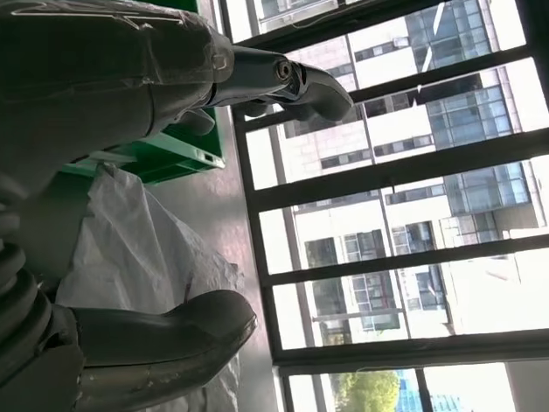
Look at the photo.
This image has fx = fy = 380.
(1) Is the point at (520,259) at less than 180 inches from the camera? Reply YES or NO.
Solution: YES
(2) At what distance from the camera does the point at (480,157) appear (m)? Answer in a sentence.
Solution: From the viewpoint of this photo, the point at (480,157) is 2.042 metres away.
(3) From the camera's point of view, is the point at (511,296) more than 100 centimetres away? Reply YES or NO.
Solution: YES
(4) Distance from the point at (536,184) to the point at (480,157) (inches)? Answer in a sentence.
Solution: In the real scene, the point at (480,157) and the point at (536,184) are separated by 11.2 inches, point to point.
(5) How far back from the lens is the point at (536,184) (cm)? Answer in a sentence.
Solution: The distance between the lens and the point at (536,184) is 196.3 centimetres.
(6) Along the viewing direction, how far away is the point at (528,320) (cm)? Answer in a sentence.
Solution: Relative to the camera, the point at (528,320) sits at a depth of 192.1 centimetres.
